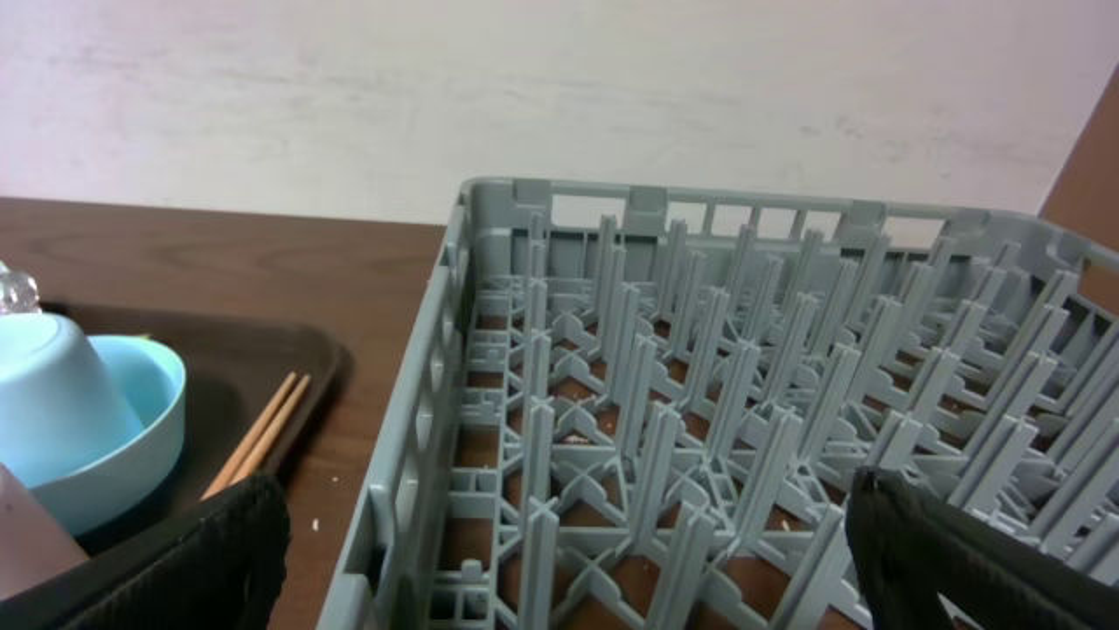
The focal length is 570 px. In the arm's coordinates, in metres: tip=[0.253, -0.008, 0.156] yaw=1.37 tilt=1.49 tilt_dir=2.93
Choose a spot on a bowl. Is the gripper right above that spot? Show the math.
Bowl: pixel (88, 497)
Going straight down, the gripper lands: below the image
Offset right in the image ≈ -0.205 m
Offset up in the image ≈ 0.114 m
Image right, in the arm's axes = (cos(yaw), sin(yaw)) = (cos(1.37), sin(1.37)) = (0.199, 0.980)
Image up, in the arm's axes = (-sin(yaw), cos(yaw)) = (-0.980, 0.199)
Move = offset right · image right + offset up · image up = -0.205 · (0.199, 0.980) + 0.114 · (-0.980, 0.199) = (-0.153, -0.178) m
Target = tip + move = (0.253, -0.008) + (-0.153, -0.178) = (0.100, -0.186) m
Length of the move = √((-0.153)² + (-0.178)²) = 0.235 m
Lined up (within 0.02 m)? 0.235 ≥ 0.02, so no
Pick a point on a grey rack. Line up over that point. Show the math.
Grey rack: pixel (747, 349)
Going straight down, the gripper lands: below the image
Offset right in the image ≈ 0.104 m
Offset up in the image ≈ 0.182 m
Image right, in the arm's axes = (cos(yaw), sin(yaw)) = (cos(1.37), sin(1.37)) = (0.199, 0.980)
Image up, in the arm's axes = (-sin(yaw), cos(yaw)) = (-0.980, 0.199)
Move = offset right · image right + offset up · image up = 0.104 · (0.199, 0.980) + 0.182 · (-0.980, 0.199) = (-0.158, 0.138) m
Target = tip + move = (0.253, -0.008) + (-0.158, 0.138) = (0.095, 0.130) m
Length of the move = √((-0.158)² + 0.138²) = 0.210 m
Lined up already (within 0.02 m)? 0.210 ≥ 0.02, so no
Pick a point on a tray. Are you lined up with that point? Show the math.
Tray: pixel (238, 352)
Going straight down, the gripper lands: below the image
Offset right in the image ≈ -0.212 m
Offset up in the image ≈ 0.261 m
Image right, in the arm's axes = (cos(yaw), sin(yaw)) = (cos(1.37), sin(1.37)) = (0.199, 0.980)
Image up, in the arm's axes = (-sin(yaw), cos(yaw)) = (-0.980, 0.199)
Move = offset right · image right + offset up · image up = -0.212 · (0.199, 0.980) + 0.261 · (-0.980, 0.199) = (-0.298, -0.156) m
Target = tip + move = (0.253, -0.008) + (-0.298, -0.156) = (-0.045, -0.164) m
Length of the move = √((-0.298)² + (-0.156)²) = 0.336 m
Lined up (within 0.02 m)? 0.336 ≥ 0.02, so no
